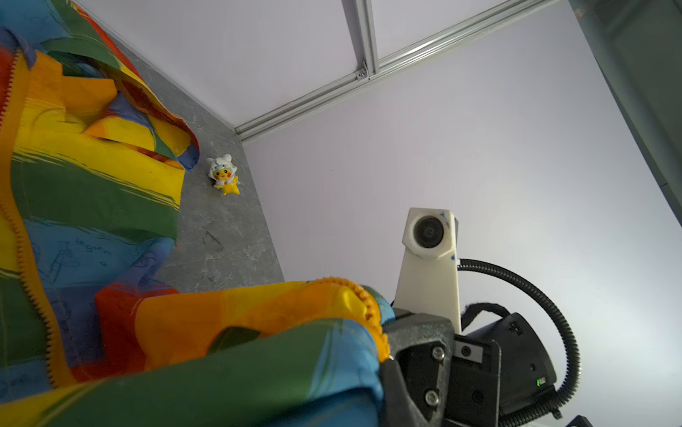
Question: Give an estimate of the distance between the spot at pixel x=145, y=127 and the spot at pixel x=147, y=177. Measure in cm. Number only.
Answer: 5.5

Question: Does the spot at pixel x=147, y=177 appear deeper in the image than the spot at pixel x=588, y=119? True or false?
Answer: false

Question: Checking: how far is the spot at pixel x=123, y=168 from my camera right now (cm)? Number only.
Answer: 31.3

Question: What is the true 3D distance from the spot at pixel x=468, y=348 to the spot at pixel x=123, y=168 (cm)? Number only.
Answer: 35.2

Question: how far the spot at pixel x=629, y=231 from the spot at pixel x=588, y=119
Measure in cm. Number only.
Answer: 27.2

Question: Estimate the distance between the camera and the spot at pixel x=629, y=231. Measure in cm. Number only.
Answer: 60.4

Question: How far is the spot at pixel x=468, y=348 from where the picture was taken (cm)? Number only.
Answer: 17.1

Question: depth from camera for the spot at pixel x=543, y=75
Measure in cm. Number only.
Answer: 69.2

